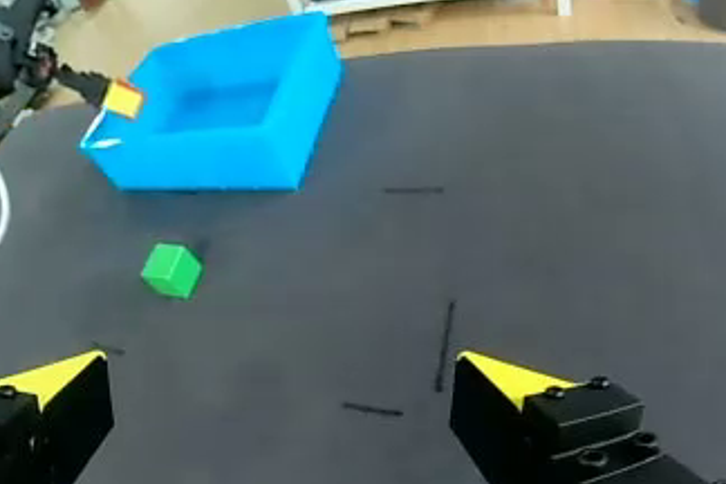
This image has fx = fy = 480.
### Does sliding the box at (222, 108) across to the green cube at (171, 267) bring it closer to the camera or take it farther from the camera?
Closer.

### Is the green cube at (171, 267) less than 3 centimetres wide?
No.

